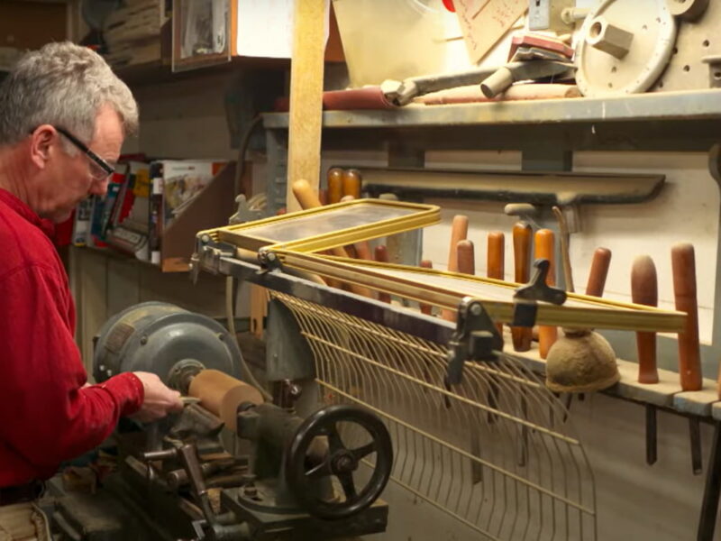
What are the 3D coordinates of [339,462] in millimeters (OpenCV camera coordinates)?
(-40, 358, 1788)

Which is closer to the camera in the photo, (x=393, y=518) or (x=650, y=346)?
(x=650, y=346)

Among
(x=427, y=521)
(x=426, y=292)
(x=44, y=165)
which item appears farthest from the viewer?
(x=427, y=521)

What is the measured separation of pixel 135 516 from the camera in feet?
7.99

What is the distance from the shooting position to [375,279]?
165 cm

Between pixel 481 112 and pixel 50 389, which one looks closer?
pixel 50 389

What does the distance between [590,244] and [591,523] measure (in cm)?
63

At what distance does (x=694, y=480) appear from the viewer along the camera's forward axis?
192 cm

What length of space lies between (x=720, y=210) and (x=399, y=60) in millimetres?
1095

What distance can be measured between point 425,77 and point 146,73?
1992 millimetres

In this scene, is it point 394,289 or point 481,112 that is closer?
point 394,289

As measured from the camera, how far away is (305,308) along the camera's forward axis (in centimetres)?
216

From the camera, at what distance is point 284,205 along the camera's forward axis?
9.86ft

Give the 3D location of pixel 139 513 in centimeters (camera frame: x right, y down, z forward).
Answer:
(-56, 62, 242)

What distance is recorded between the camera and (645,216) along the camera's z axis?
203 cm

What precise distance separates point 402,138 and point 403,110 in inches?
15.8

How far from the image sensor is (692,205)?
6.29ft

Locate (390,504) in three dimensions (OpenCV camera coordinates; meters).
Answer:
(0.09, 0.71, 2.91)

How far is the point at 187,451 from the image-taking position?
211 centimetres

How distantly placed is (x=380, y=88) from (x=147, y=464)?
1.09 meters

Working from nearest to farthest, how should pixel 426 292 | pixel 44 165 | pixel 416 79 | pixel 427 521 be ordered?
pixel 426 292
pixel 44 165
pixel 416 79
pixel 427 521

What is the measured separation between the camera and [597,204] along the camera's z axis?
2.11m

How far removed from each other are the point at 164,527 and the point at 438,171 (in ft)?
3.72
